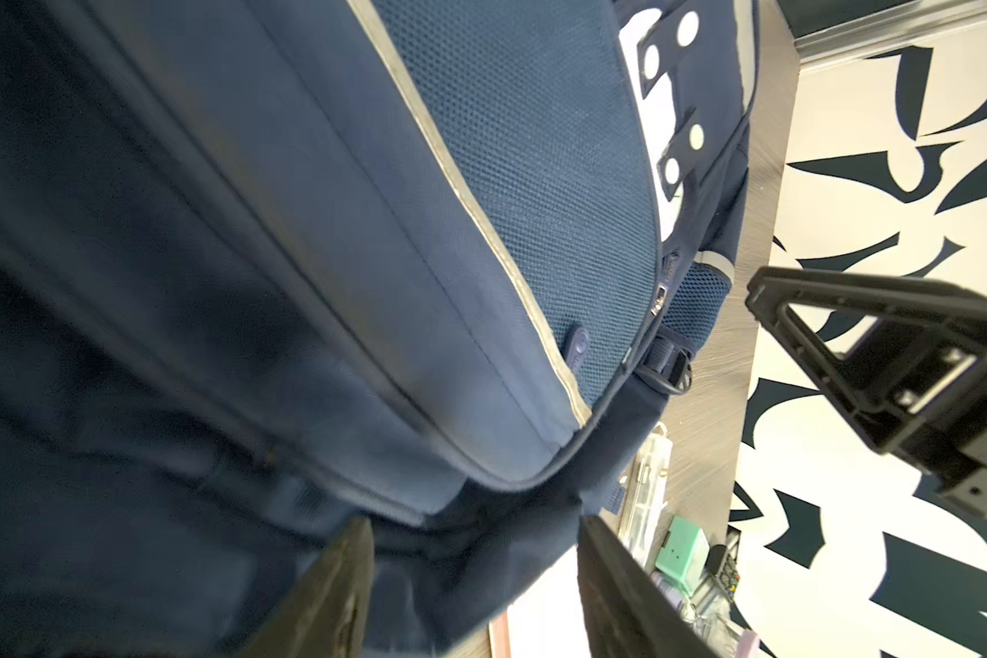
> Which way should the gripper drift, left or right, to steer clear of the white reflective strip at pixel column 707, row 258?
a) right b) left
b
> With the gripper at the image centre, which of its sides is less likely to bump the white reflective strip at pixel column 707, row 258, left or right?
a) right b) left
b
